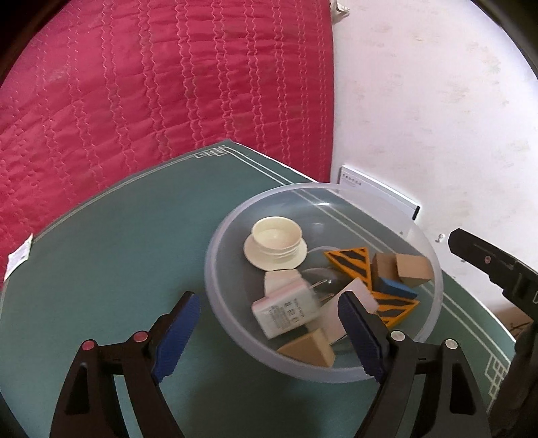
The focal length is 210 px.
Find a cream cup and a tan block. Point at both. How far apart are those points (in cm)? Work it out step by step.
Cream cup: pixel (277, 236), depth ≈ 20.5 cm
Tan block: pixel (415, 270), depth ≈ 16.0 cm
Difference in the image plane ≈ 13.4 cm
Depth difference = 20.5 - 16.0 = 4.5 cm
Distance = sqrt(difference in the image plane^2 + depth difference^2) = sqrt(13.4^2 + 4.5^2) = 14.1 cm
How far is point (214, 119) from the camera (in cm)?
50.1
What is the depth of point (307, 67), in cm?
54.3
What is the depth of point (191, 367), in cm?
13.3
